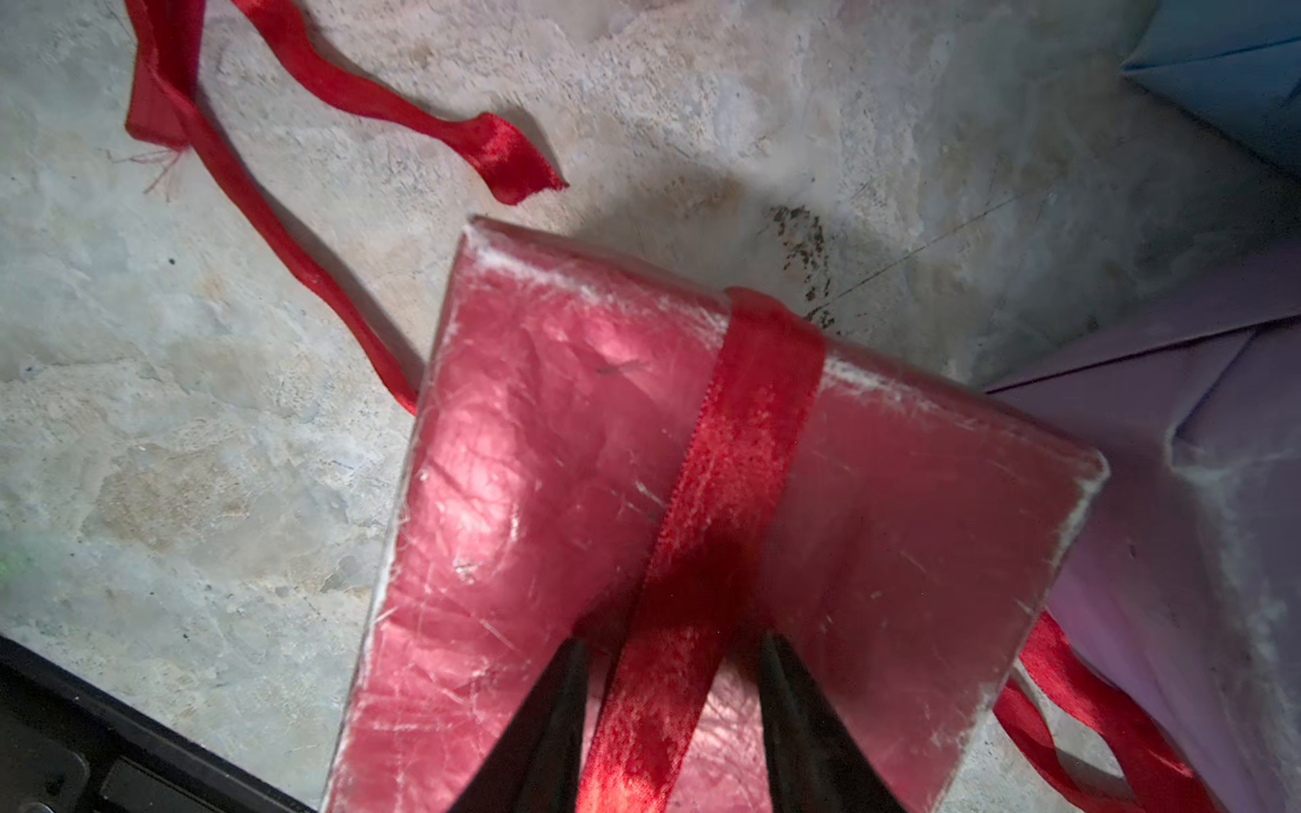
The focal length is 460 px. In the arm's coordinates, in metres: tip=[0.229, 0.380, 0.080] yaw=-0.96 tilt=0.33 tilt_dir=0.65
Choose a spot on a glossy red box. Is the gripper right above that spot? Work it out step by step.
Glossy red box: pixel (563, 458)
Going straight down, the gripper lands at: (665, 662)
Gap right in the picture: about -0.020 m
Gap up in the picture: about 0.041 m
Picture right, in the arm's axes = (cos(yaw), sin(yaw)) = (cos(-0.96), sin(-0.96)) = (0.574, -0.819)
Picture up, in the arm's axes = (-sin(yaw), cos(yaw)) = (0.819, 0.574)
Move = gap right * picture right + gap up * picture up = -0.020 * (0.574, -0.819) + 0.041 * (0.819, 0.574) = (0.022, 0.040) m
New position = tip + move = (0.229, 0.380) + (0.022, 0.040) = (0.251, 0.420) m
Distance to move = sqrt(0.022^2 + 0.040^2) = 0.046 m
Lined up (within 0.02 m)? 0.046 >= 0.02, so no
